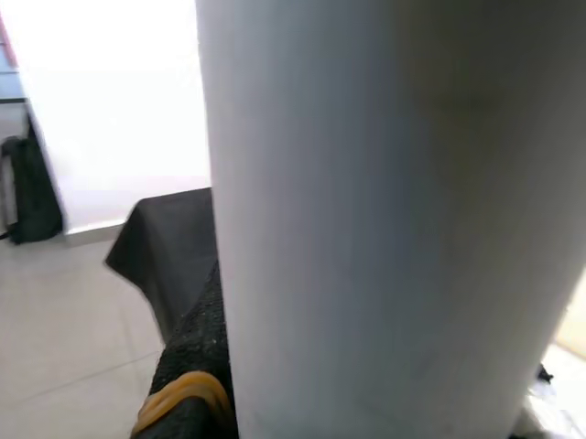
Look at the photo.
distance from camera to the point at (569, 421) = 6.0 centimetres
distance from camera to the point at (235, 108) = 4.8 centimetres
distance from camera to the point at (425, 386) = 5.4 centimetres
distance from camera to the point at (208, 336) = 6.7 centimetres
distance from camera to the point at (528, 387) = 6.1 centimetres
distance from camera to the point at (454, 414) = 5.7 centimetres
